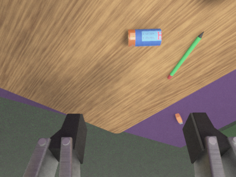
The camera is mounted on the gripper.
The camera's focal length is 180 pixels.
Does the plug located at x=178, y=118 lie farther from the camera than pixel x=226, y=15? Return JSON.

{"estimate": true}

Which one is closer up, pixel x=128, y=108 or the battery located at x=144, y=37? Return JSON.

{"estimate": "battery located at x=144, y=37"}

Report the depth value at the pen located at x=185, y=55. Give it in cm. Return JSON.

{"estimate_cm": 31.6}

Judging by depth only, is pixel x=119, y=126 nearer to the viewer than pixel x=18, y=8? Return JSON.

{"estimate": false}

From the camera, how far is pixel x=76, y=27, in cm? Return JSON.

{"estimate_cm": 28.3}

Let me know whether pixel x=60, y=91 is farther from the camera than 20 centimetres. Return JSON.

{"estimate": true}

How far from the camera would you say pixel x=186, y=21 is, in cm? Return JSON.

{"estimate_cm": 27.5}

